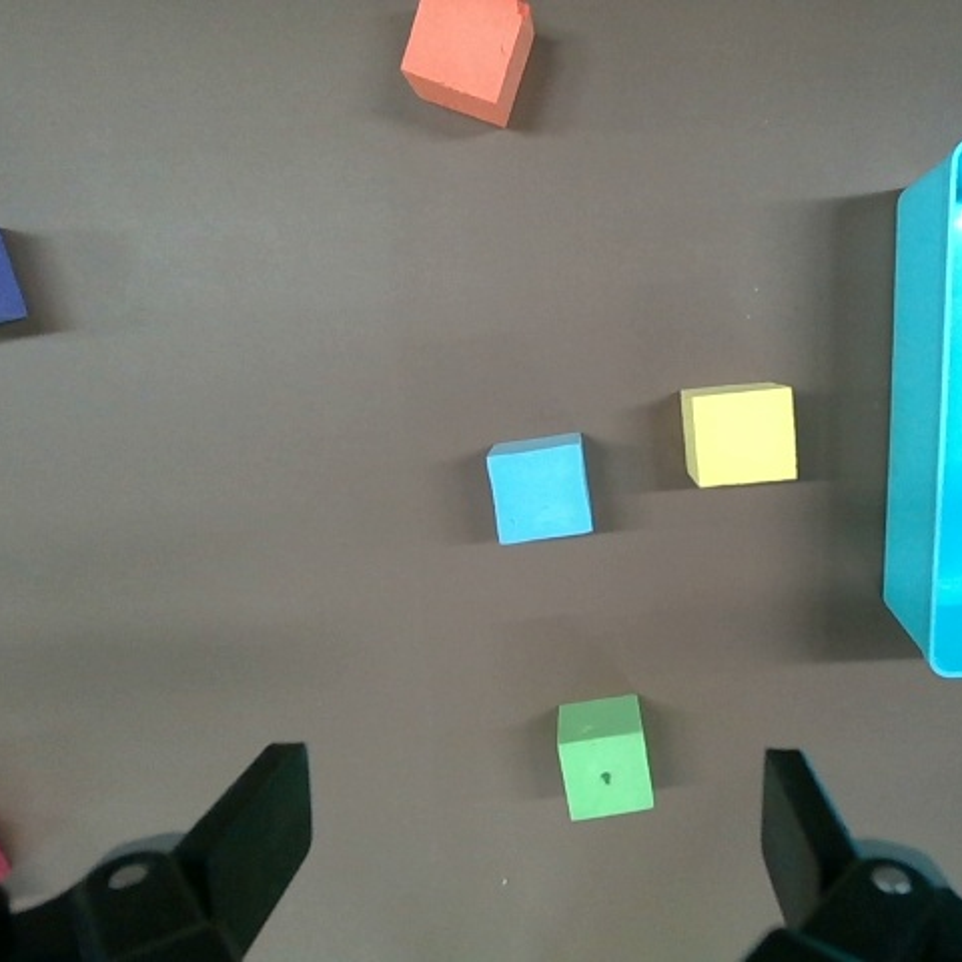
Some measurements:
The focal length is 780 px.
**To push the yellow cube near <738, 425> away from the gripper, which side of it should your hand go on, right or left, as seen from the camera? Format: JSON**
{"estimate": "left"}

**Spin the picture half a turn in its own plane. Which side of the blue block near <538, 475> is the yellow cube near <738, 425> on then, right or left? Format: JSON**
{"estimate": "left"}

